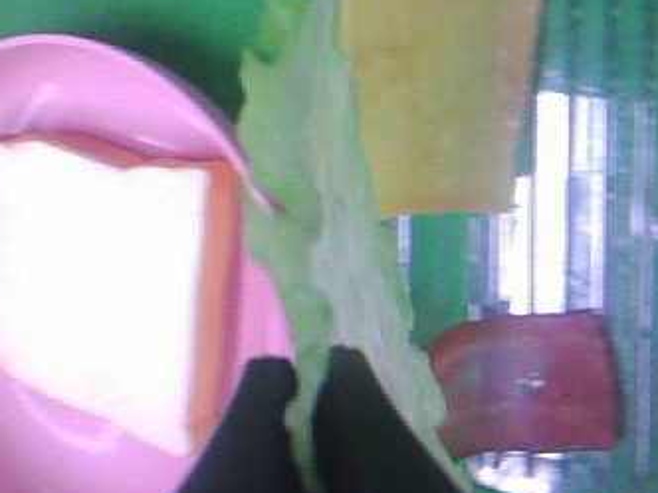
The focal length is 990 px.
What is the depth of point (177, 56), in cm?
37.7
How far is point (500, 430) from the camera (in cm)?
31.4
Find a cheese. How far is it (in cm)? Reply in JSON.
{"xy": [437, 16], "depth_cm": 27.7}
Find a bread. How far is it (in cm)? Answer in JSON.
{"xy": [90, 252], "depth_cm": 36.6}
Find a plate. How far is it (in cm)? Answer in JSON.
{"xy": [54, 476], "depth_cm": 41.2}
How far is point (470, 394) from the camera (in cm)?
31.3
